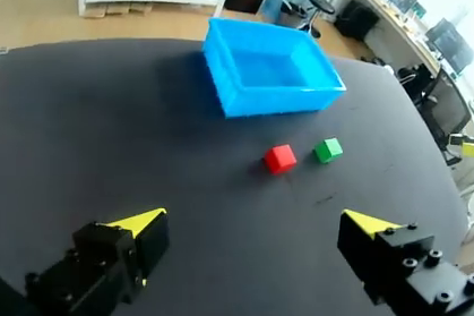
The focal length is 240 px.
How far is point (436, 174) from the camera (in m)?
0.56
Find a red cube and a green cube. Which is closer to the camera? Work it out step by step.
Red cube: pixel (278, 158), depth ≈ 32.0 cm
Green cube: pixel (328, 148), depth ≈ 37.2 cm
Comparison: 32.0 < 37.2
Closer to the camera: red cube
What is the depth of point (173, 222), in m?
0.25
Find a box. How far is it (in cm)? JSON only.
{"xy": [269, 93], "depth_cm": 33.8}
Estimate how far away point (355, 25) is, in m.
2.60
